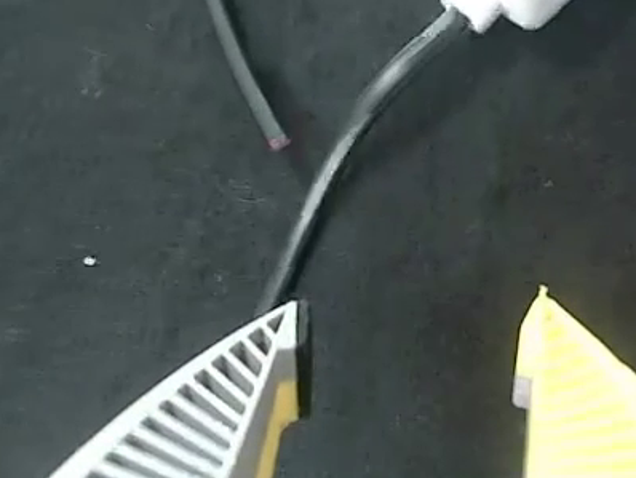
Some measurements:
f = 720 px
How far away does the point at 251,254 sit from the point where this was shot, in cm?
~16.9 centimeters.
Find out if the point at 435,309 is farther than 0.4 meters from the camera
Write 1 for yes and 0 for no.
0
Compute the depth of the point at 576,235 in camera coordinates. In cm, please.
~14.8 centimeters.
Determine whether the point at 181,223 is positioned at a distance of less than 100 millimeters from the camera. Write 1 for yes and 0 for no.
0
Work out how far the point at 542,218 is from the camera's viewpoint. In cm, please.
~15.0 centimeters.
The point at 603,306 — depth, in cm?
~14.3 centimeters.
